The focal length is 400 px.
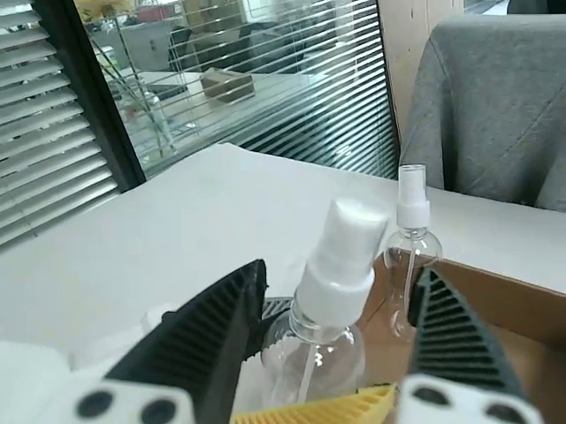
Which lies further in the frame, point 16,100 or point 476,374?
point 16,100

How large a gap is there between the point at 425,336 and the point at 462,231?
458 millimetres

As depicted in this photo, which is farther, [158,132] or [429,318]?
[158,132]

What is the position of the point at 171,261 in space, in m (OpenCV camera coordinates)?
(-0.168, 0.069, 0.563)

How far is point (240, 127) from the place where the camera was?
103.4cm

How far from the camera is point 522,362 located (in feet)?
1.11

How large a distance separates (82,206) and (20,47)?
0.29 meters

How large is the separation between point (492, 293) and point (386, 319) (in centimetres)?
9.9

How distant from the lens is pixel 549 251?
45.3cm

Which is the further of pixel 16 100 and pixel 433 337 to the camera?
pixel 16 100

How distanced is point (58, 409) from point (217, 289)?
47mm

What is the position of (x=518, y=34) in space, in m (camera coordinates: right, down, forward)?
(0.250, -0.194, 0.437)

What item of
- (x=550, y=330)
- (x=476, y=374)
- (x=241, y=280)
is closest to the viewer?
(x=476, y=374)

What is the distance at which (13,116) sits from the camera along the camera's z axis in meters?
0.67

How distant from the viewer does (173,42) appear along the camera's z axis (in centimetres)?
86.3

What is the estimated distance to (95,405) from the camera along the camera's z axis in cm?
7.1

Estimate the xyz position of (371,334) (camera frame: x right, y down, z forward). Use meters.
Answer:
(0.079, 0.118, 0.386)

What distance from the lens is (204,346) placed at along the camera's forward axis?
0.300 ft

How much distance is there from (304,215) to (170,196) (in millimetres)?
271

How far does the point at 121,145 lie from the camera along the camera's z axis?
78.7 cm

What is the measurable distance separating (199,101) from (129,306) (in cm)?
58.3

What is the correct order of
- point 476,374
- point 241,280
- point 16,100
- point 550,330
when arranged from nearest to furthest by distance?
point 476,374 < point 241,280 < point 550,330 < point 16,100

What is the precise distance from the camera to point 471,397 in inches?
2.99
